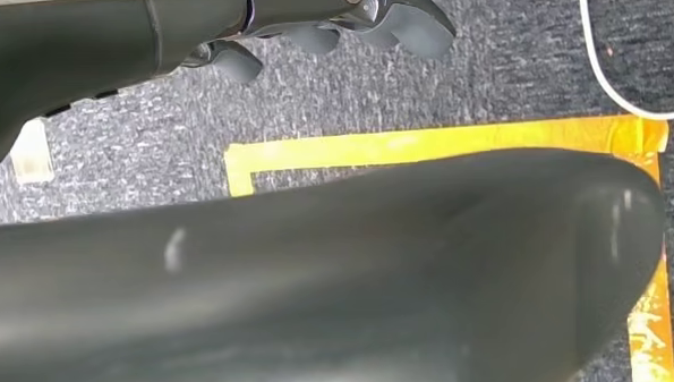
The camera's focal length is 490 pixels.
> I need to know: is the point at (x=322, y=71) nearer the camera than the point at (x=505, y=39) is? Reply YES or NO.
NO
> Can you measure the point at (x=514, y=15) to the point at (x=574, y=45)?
It comes to 4.5 cm.
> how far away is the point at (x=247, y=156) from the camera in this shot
Around 46.2 cm.
